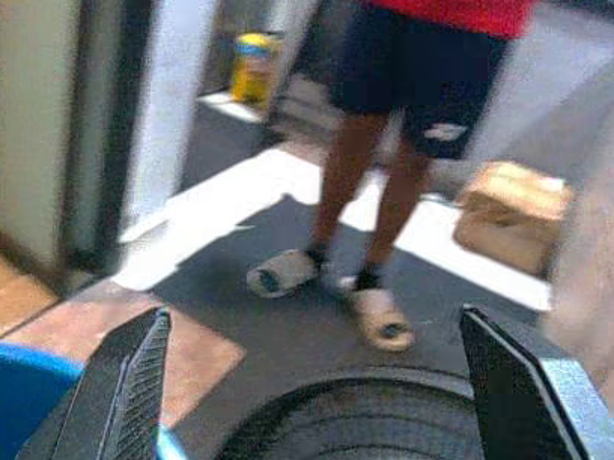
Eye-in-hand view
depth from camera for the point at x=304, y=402 43.7 centimetres, roughly.
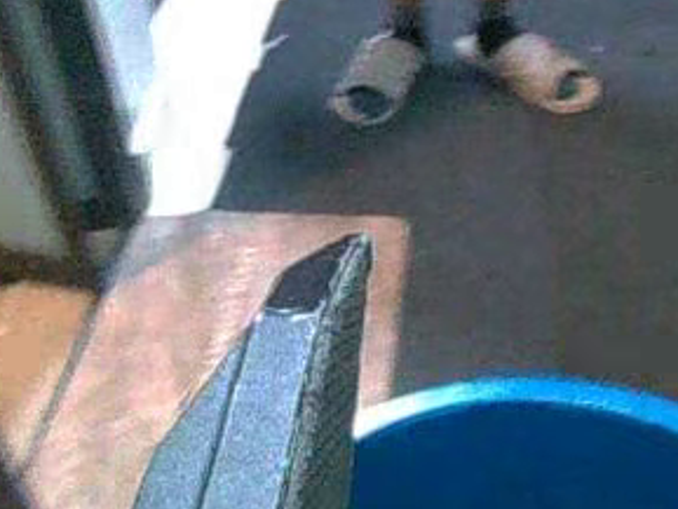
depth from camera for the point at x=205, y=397 8.5 centimetres, roughly.
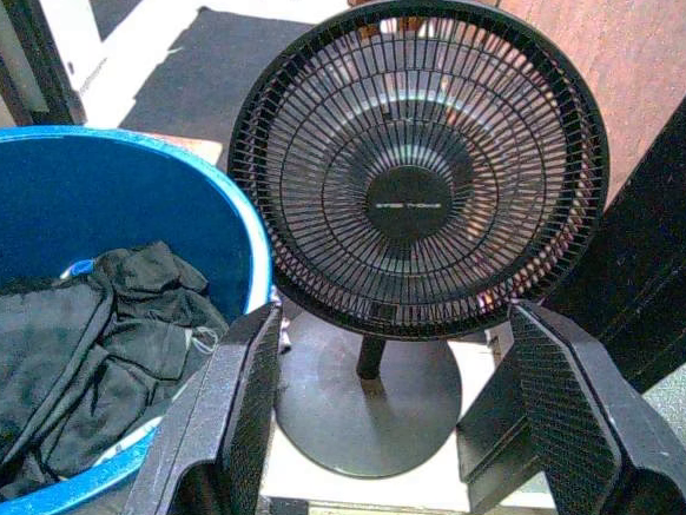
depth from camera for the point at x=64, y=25 106.8 centimetres, roughly.
